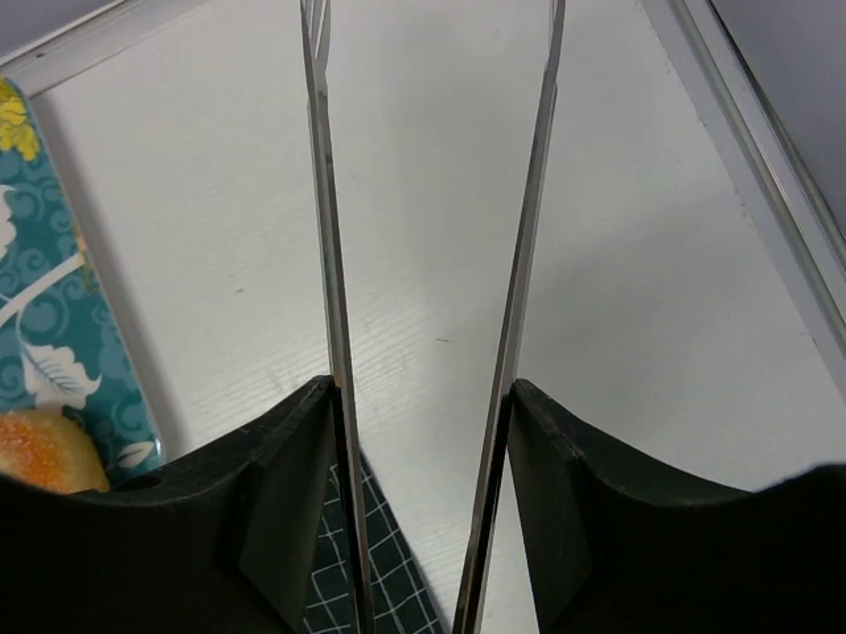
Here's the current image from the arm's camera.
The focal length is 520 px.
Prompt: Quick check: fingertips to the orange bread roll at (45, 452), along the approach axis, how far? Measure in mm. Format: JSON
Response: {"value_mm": 38}

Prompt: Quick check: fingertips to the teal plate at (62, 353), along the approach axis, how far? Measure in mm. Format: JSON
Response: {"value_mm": 100}

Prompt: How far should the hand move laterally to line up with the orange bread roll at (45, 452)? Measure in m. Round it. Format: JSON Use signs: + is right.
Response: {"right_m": -0.19}

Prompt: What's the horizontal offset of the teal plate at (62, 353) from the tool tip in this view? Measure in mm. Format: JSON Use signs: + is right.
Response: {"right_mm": -212}

